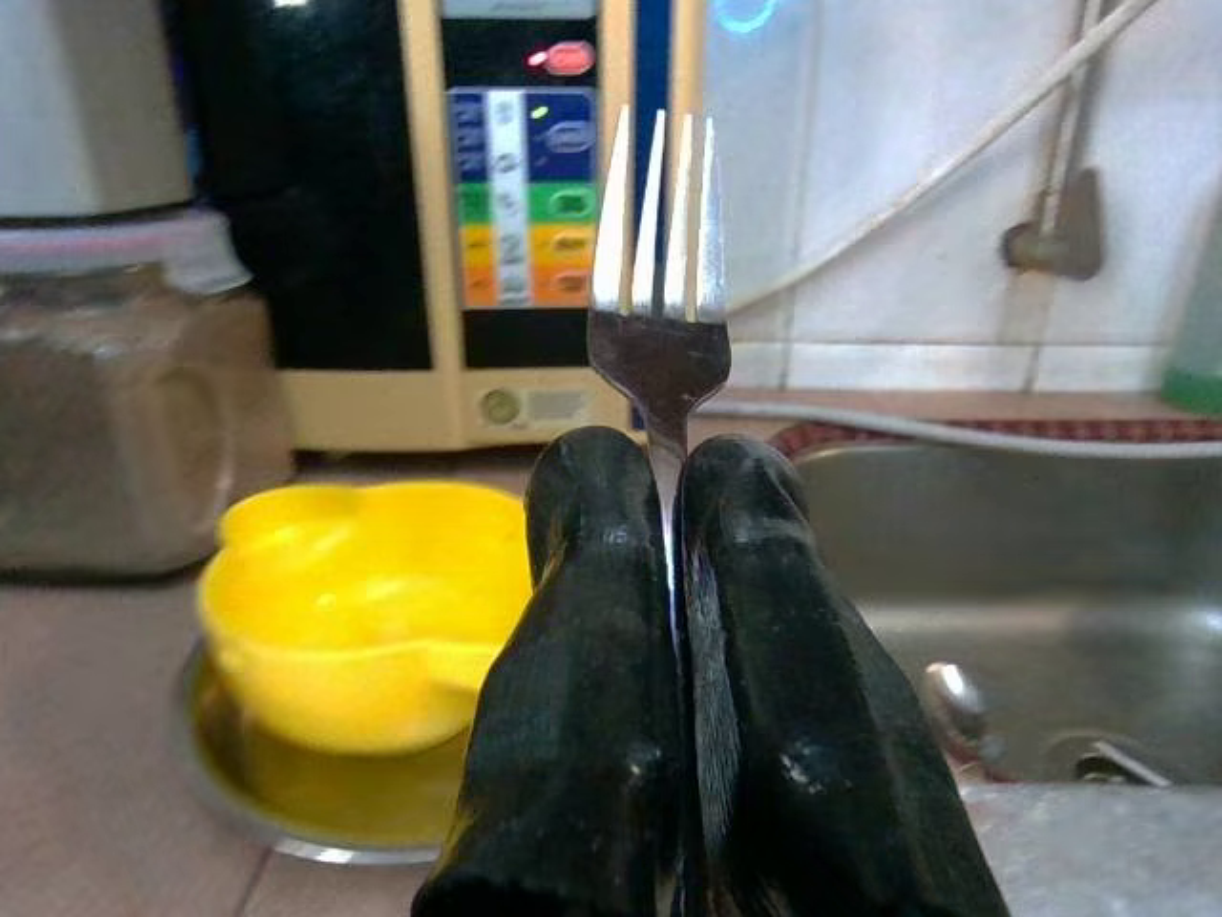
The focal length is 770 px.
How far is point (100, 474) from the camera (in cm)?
29.5
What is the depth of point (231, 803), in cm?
19.8
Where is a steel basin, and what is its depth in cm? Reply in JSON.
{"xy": [1054, 574], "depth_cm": 53.7}
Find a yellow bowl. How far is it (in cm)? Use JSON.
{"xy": [363, 606], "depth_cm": 27.6}
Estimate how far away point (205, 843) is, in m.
0.21
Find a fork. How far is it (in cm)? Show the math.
Position in the image: (659, 342)
Edge pixels: (594, 367), (728, 367)
Span in pixels = 728 - 594 = 134 px
Physical span ≈ 2.1 cm
Depth = focal length · physical span / span in pixels = 770 · 2.1 / 134 = 12.1 cm
